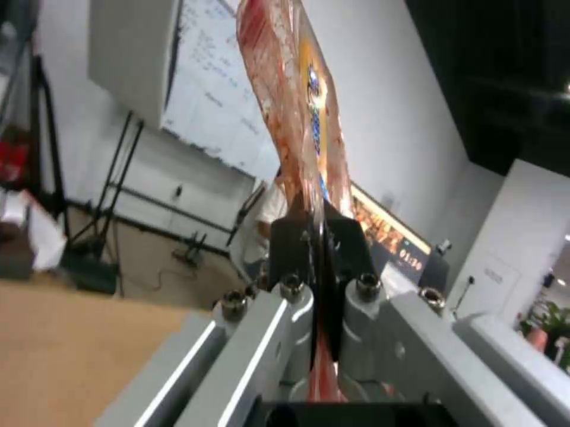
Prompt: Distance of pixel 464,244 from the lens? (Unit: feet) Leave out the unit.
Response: 17.1

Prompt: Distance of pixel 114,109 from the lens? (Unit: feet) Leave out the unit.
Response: 7.8

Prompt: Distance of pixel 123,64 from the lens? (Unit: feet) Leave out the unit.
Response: 4.6

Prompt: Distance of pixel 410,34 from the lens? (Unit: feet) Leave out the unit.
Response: 12.7

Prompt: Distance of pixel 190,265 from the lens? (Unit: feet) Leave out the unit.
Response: 9.6

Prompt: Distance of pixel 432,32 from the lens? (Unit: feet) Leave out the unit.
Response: 13.1

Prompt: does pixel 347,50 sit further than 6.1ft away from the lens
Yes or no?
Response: yes

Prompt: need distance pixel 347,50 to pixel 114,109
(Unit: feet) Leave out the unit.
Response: 8.3

